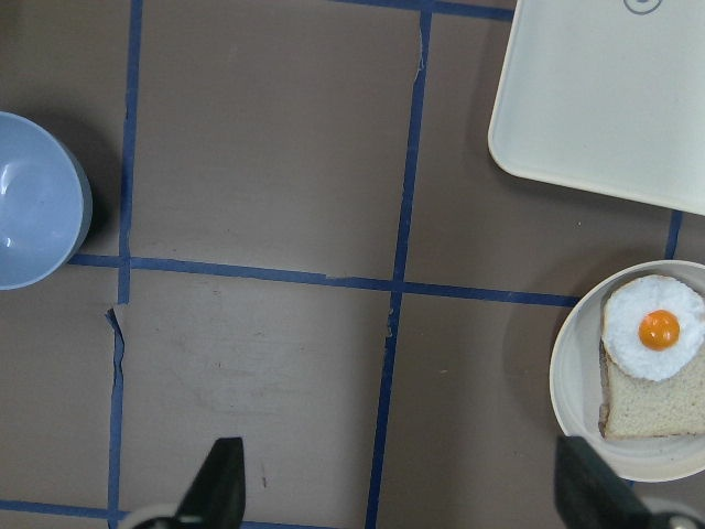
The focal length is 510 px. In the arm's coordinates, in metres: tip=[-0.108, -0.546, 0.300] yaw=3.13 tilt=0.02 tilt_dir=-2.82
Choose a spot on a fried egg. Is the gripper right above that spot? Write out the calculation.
Fried egg: at (654, 314)
Spot straight below the gripper: (362, 298)
Error right in the picture ≈ 0.248 m
Error up in the picture ≈ -0.013 m
Picture right, in the arm's axes = (cos(yaw), sin(yaw)) = (cos(3.13), sin(3.13)) = (-1.000, 0.012)
Picture up, in the arm's axes = (-sin(yaw), cos(yaw)) = (-0.012, -1.000)
Move = error right × picture right + error up × picture up = 0.248 × (-1.000, 0.012) + (-0.013) × (-0.012, -1.000) = (-0.248, 0.016) m
Target = tip + move = (-0.108, -0.546) + (-0.248, 0.016) = (-0.356, -0.530) m
Distance to move = √((-0.248)² + 0.016²) = 0.249 m
Lined up (within 0.02 m)? 0.249 ≥ 0.02, so no
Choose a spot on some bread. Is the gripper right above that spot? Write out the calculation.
Bread: at (640, 407)
Spot straight below the gripper: (362, 298)
Error right in the picture ≈ 0.246 m
Error up in the picture ≈ -0.100 m
Picture right, in the arm's axes = (cos(yaw), sin(yaw)) = (cos(3.13), sin(3.13)) = (-1.000, 0.012)
Picture up, in the arm's axes = (-sin(yaw), cos(yaw)) = (-0.012, -1.000)
Move = error right × picture right + error up × picture up = 0.246 × (-1.000, 0.012) + (-0.100) × (-0.012, -1.000) = (-0.245, 0.103) m
Target = tip + move = (-0.108, -0.546) + (-0.245, 0.103) = (-0.353, -0.443) m
Distance to move = √((-0.245)² + 0.103²) = 0.266 m
Lined up (within 0.02 m)? 0.266 ≥ 0.02, so no
